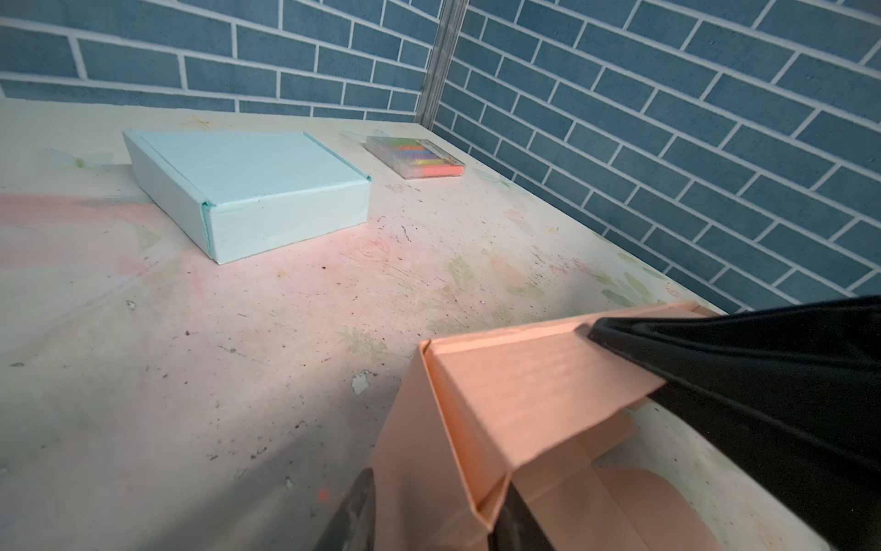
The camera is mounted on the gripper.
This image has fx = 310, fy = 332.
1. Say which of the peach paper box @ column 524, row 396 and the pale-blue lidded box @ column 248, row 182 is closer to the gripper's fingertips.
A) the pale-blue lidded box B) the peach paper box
B
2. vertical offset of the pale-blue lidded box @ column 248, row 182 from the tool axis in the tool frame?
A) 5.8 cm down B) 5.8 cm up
B
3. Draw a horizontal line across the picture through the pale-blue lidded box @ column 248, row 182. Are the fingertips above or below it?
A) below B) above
A
